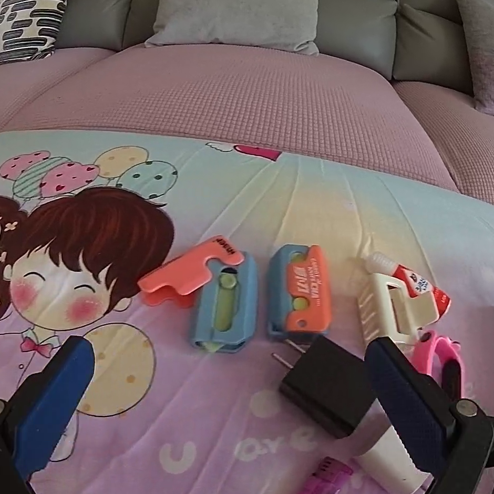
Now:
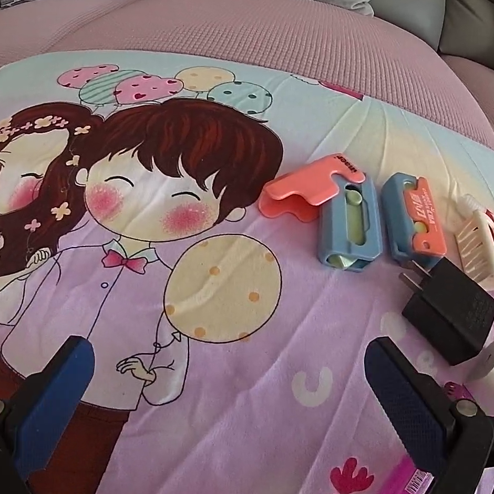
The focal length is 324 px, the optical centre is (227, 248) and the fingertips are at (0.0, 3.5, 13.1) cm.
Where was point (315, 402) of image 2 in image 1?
[178, 470]
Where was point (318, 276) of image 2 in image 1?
[189, 359]
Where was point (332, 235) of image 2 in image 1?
[197, 324]
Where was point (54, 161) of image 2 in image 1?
out of view
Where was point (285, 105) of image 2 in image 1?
[188, 182]
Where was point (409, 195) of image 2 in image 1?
[293, 270]
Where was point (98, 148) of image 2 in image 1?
[20, 245]
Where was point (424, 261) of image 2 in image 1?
[303, 338]
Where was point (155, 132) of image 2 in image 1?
[65, 228]
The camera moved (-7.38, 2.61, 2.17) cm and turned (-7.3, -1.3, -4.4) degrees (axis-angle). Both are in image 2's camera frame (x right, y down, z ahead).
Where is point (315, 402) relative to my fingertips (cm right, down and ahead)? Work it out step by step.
In image 1: (178, 470)
Lens distortion: too large to triangulate
Estimated depth: about 13.7 cm
Right of the camera: about 4.2 cm
Down from the camera: about 7.3 cm
Offset = (right, down, depth) - fingertips = (4.2, 7.3, 13.7) - (0.0, 3.5, 13.1) = (4.2, 3.8, 0.6) cm
Between the fingers? no
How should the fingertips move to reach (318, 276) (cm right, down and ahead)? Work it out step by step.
In image 1: (189, 359)
Lens distortion: small
With the camera's turn undone = (189, 359) rotated by (7.3, 1.3, 4.4) degrees = (191, 312)
Shift in x = 191 - 318 = -127 px
Pixels from centre = 191 - 227 = -36 px
Depth = (focal length * move right - pixels from centre * move ahead) / shift = (324 * (-7.38) - (-36) * 2.17) / (-127) = (-2391.12 - (-78.12)) / (-127) = -2313 / (-127) = 18.2 cm
Right of the camera: about 5.3 cm
Down from the camera: about 1.6 cm
Offset = (right, down, depth) - fingertips = (5.3, 1.6, 18.2) - (0.0, 3.5, 13.1) = (5.3, -1.9, 5.1) cm
Between the fingers? no
